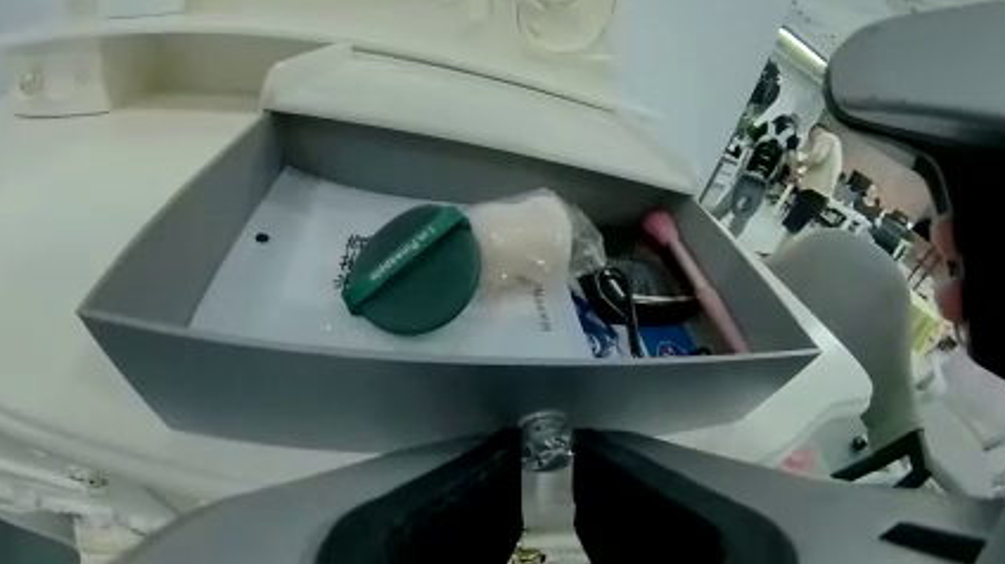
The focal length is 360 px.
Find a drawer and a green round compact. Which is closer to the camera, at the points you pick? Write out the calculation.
Drawer: at (451, 363), depth ≈ 9.6 cm
Green round compact: at (411, 273), depth ≈ 13.6 cm
Depths: 9.6 < 13.6
Closer: drawer
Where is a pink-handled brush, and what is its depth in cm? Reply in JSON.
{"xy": [700, 283], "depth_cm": 18.3}
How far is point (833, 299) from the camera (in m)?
0.552
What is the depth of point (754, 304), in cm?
16.0
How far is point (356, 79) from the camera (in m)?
0.193
